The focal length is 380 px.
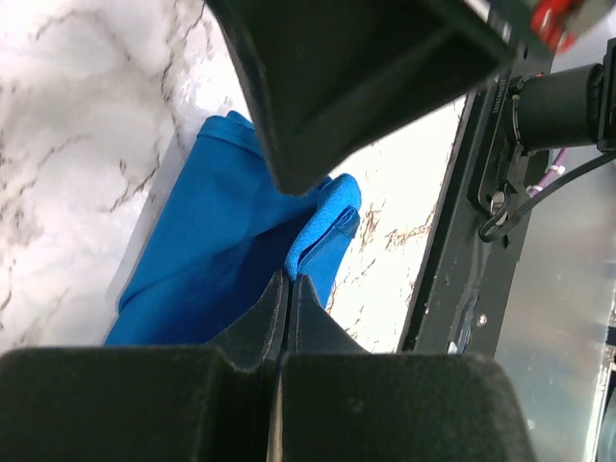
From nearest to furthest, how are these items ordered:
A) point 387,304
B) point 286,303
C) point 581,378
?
point 286,303 < point 387,304 < point 581,378

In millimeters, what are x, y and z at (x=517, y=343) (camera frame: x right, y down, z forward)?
(211, 110, 382)

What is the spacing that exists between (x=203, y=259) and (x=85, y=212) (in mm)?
45

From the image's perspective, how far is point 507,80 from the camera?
0.319 m

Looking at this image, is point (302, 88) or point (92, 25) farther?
point (92, 25)

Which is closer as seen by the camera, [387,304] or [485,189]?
[387,304]

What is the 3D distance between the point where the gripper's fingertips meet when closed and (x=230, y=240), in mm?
32

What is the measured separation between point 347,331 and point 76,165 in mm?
163

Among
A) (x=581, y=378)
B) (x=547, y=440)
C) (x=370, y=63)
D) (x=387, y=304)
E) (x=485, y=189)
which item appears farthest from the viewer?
(x=581, y=378)

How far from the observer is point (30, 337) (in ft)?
0.414

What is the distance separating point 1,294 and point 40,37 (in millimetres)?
85

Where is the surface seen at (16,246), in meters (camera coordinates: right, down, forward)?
(-0.096, 0.004, 0.122)

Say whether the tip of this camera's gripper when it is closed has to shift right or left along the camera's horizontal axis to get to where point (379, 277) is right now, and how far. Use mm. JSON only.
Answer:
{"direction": "right", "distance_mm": 50}

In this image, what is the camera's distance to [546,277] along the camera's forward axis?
16.60 inches

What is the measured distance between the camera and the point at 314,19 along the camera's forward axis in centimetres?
7.2

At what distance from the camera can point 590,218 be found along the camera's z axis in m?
0.513

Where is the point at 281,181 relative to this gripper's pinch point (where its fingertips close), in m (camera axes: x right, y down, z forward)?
(-0.003, -0.035, -0.033)

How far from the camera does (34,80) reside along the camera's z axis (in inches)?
4.81

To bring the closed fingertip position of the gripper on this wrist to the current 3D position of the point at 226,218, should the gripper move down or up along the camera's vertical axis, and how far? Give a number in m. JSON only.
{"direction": "up", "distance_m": 0.026}

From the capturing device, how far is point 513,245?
357 millimetres

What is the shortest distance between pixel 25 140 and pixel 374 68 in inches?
4.49

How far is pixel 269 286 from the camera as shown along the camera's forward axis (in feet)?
0.414

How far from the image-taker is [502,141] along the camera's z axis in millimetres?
319

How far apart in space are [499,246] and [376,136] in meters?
0.276

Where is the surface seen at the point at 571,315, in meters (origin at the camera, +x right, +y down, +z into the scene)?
(0.341, 0.104, 0.487)

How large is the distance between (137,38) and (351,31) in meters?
0.102

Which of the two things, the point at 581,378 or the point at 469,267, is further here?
the point at 581,378
